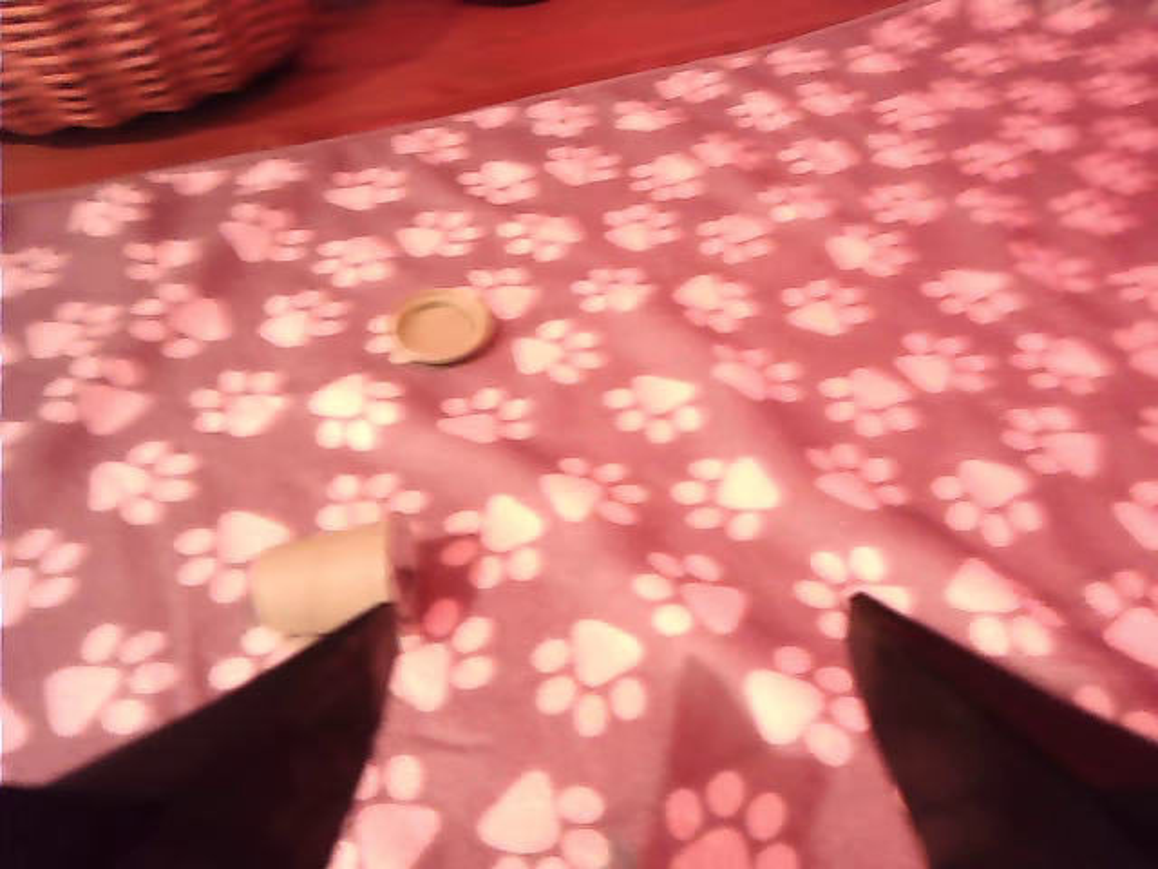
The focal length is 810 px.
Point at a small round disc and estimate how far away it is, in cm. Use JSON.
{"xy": [442, 326], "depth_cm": 31.3}
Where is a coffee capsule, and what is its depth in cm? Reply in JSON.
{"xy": [326, 576], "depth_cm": 21.5}
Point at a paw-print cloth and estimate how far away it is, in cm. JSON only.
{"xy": [762, 326], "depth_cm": 32.1}
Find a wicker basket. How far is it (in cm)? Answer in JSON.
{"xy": [143, 53], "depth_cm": 36.7}
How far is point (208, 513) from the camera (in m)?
0.258
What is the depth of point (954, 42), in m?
0.474
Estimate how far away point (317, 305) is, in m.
0.322
